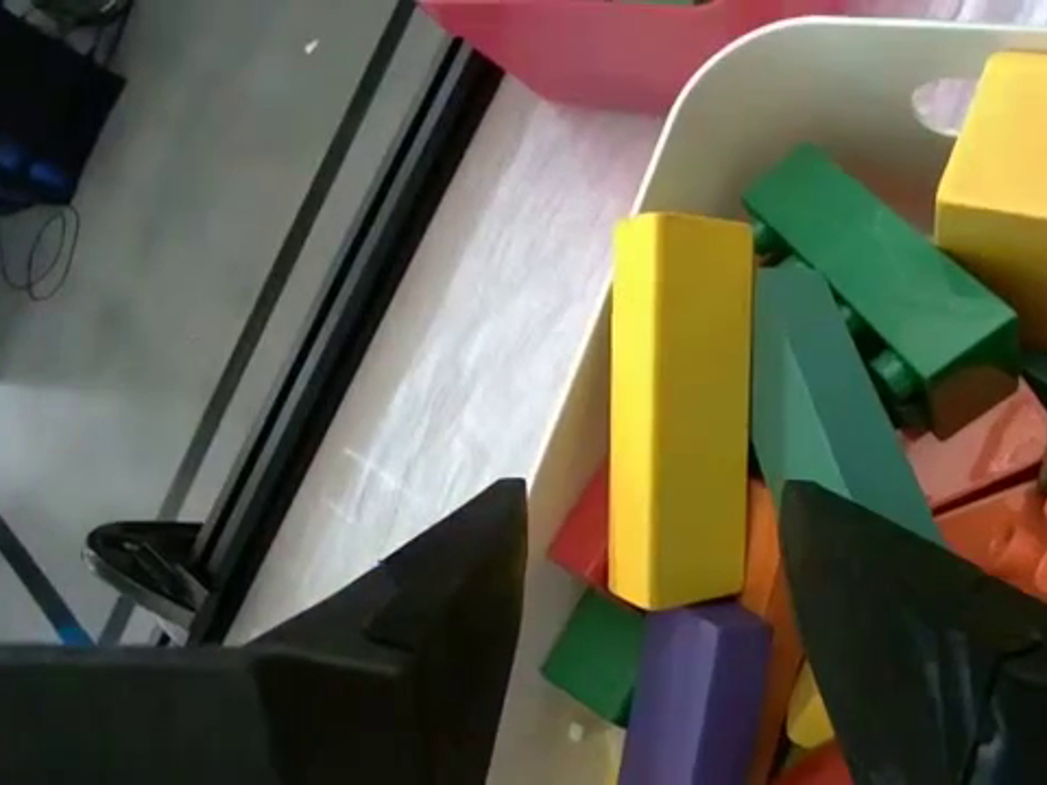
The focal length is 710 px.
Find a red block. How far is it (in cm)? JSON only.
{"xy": [581, 537], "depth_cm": 15.5}
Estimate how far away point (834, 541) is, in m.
0.086
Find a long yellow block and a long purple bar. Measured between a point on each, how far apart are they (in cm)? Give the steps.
Long yellow block: pixel (683, 254), depth ≈ 13.6 cm
Long purple bar: pixel (696, 701), depth ≈ 13.6 cm
Gap in the image plane ≈ 8.7 cm
Depth gap = 13.6 − 13.6 = 0.0 cm
Straight-line distance = √(gap in the image plane² + depth gap²) = √(8.7² + 0.0²) = 8.7 cm
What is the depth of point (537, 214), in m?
0.264
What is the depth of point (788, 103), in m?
0.153
